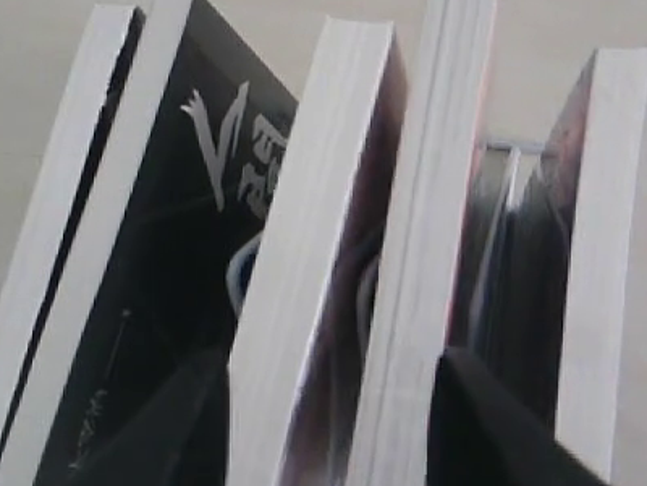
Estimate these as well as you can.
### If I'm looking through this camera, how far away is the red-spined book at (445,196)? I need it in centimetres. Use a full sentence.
Relative to the camera, the red-spined book at (445,196) sits at a depth of 17.6 centimetres.

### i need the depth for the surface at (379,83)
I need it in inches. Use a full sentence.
The surface at (379,83) is at a depth of 7.4 inches.

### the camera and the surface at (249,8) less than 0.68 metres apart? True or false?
True

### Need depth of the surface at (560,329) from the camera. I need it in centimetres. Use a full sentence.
The surface at (560,329) has a depth from the camera of 17.2 centimetres.

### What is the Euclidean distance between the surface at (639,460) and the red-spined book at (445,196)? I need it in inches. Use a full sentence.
Between the surface at (639,460) and the red-spined book at (445,196), the distance is 9.1 inches.

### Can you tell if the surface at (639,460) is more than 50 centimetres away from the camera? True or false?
False

